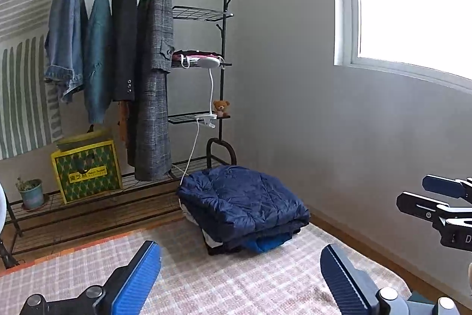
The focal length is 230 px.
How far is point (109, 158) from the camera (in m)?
0.972
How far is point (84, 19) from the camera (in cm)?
53.7
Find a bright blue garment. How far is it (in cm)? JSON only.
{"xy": [98, 51], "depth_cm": 61.3}
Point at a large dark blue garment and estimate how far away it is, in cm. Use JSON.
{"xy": [238, 204], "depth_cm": 63.2}
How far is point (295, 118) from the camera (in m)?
1.226
